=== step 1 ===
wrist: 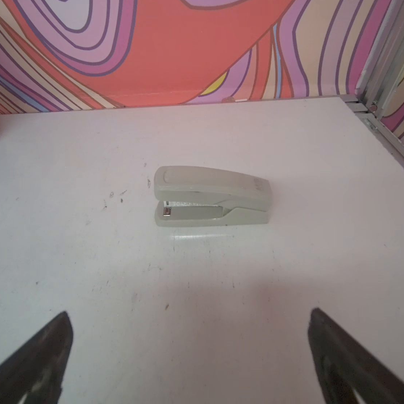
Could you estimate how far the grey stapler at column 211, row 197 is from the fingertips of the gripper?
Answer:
127 millimeters
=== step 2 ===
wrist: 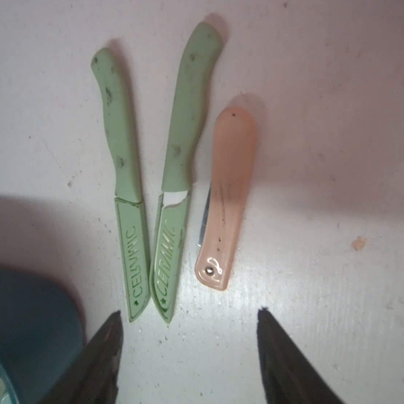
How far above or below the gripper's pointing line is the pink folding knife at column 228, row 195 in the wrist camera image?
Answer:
up 21 millimeters
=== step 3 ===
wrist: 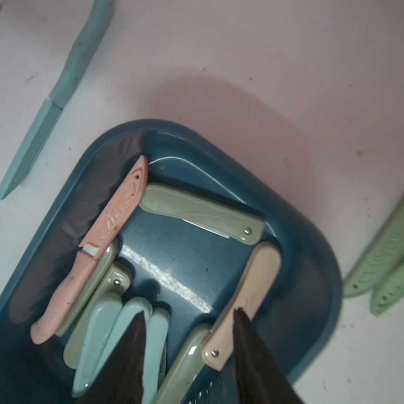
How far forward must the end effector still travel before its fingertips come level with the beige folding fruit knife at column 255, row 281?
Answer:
73 millimeters
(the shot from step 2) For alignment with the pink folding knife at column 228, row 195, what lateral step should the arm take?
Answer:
right 18 millimeters
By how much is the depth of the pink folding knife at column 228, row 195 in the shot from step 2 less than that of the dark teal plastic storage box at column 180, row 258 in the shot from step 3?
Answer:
66 millimeters
